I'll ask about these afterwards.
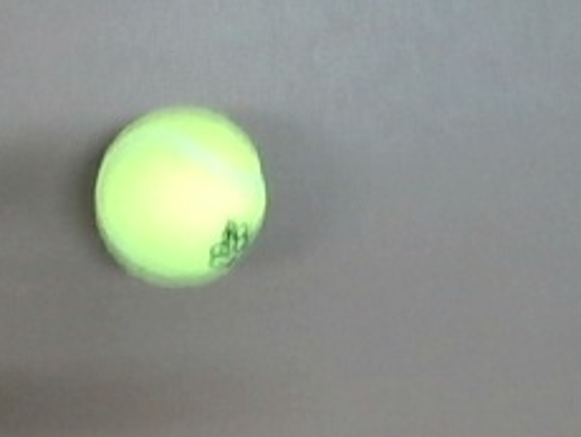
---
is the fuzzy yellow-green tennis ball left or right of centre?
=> Left
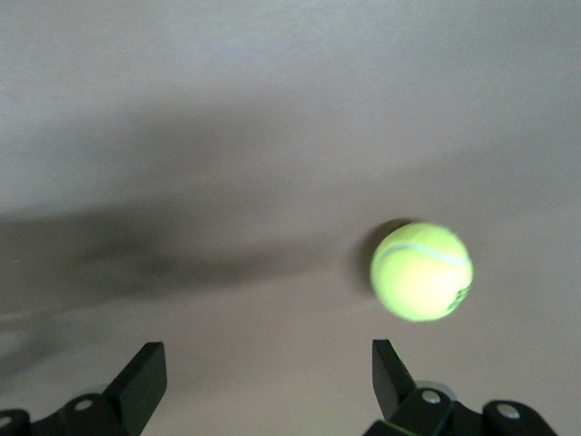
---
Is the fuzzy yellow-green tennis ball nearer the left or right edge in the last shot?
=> Right
